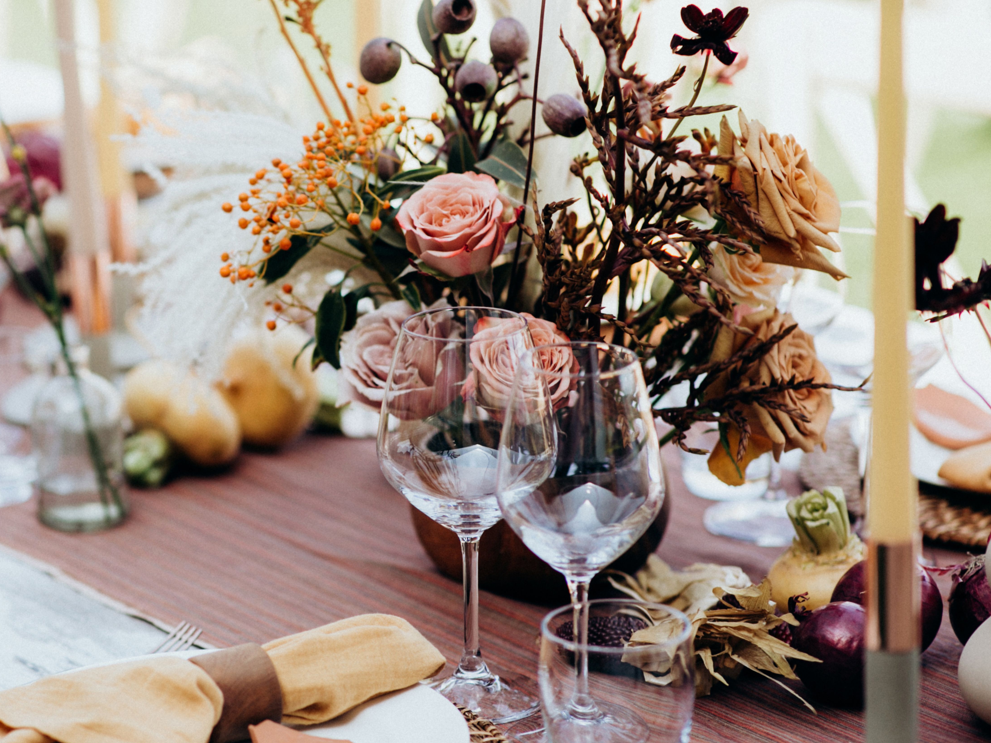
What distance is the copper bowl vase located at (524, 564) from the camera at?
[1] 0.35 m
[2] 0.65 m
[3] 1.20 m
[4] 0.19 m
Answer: [3] 1.20 m
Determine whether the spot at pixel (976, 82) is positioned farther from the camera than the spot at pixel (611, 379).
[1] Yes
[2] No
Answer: [1] Yes
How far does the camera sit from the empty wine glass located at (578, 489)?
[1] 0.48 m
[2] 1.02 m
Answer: [2] 1.02 m
